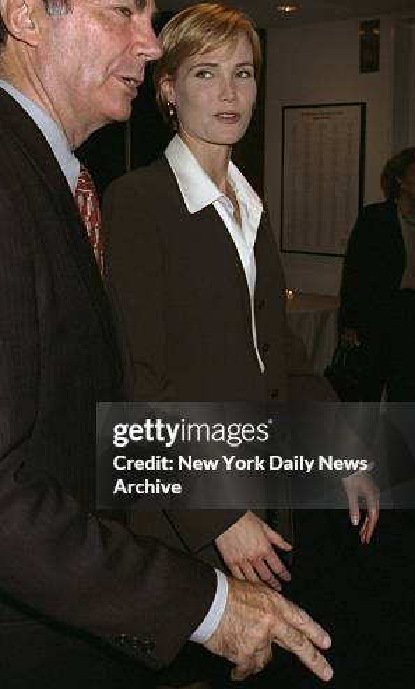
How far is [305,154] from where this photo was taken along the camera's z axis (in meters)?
5.95

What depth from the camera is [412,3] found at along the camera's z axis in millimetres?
5094

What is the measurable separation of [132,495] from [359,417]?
9.51 ft

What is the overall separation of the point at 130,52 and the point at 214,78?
0.39 m

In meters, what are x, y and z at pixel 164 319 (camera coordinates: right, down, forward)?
(-0.06, -0.04, 1.26)

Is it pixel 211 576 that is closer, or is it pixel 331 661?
pixel 211 576

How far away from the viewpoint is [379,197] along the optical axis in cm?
552

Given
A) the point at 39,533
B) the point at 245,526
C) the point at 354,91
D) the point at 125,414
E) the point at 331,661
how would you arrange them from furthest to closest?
the point at 354,91 > the point at 331,661 > the point at 245,526 > the point at 125,414 > the point at 39,533

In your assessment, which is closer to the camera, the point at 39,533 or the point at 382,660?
the point at 39,533

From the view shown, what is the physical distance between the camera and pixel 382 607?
2.72m

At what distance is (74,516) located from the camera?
0.78 meters

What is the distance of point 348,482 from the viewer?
4.75 ft

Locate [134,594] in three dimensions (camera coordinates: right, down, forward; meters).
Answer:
(-0.07, 0.23, 0.79)

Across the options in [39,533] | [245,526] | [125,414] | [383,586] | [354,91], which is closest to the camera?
[39,533]

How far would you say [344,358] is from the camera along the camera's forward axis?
3758mm

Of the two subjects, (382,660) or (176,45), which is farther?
(382,660)

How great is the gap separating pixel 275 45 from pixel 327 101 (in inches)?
25.5

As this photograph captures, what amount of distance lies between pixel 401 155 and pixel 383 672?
94.3 inches

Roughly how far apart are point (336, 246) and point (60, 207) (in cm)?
508

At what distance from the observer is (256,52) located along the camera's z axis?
145 centimetres

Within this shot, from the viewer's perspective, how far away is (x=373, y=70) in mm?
5515

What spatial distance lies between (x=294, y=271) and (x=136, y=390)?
499 centimetres

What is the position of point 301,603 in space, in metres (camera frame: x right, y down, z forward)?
(0.30, 0.82, 2.73)
